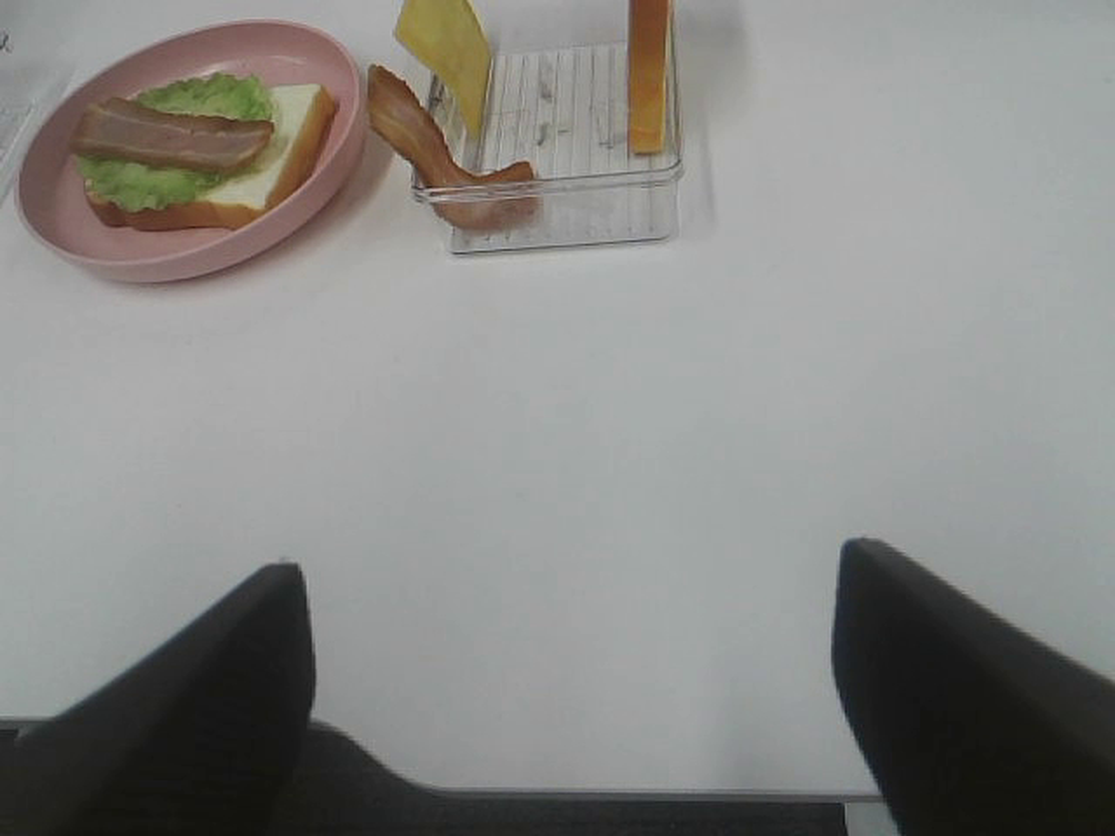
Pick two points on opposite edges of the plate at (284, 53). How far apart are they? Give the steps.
Actual size ≈ 20.0 cm
Edges: (36, 233), (358, 72)
Apparent size = √((358 - 36)² + (233 - 72)²) = 360 px
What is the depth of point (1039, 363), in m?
0.377
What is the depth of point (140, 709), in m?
0.082
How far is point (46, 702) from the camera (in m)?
0.350
